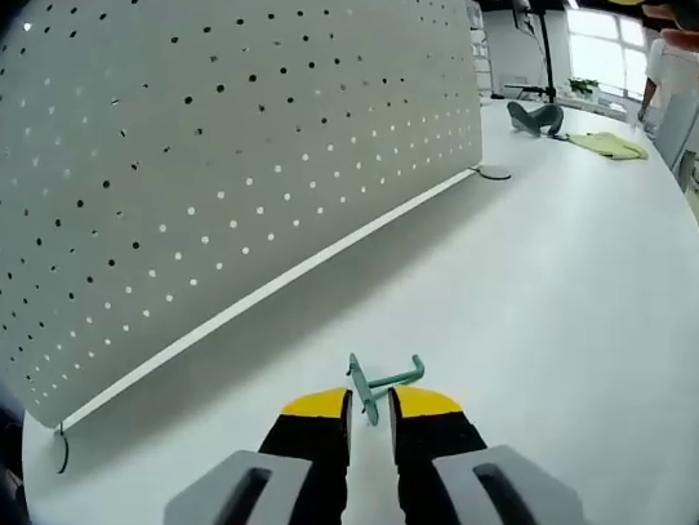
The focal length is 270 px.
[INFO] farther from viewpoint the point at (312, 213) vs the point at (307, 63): point at (312, 213)
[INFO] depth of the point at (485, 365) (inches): 5.6
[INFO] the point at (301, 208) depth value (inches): 9.1
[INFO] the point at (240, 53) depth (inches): 5.7
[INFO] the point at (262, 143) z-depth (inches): 7.4
